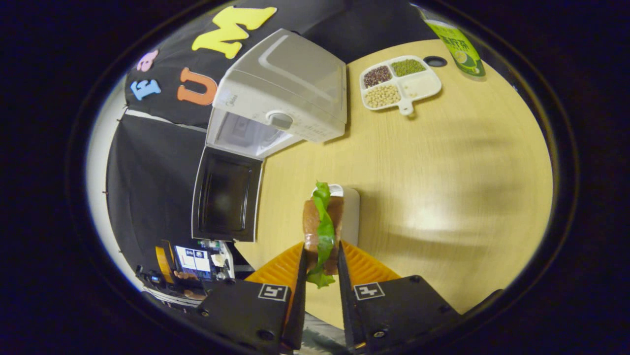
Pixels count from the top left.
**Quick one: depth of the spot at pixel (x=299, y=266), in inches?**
3.8 in

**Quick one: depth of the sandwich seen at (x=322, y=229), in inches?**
5.0 in

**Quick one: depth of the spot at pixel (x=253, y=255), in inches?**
21.9 in

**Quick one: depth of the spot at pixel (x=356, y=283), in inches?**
2.8 in

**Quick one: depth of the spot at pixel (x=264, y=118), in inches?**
9.1 in

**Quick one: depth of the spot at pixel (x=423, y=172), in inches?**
7.2 in

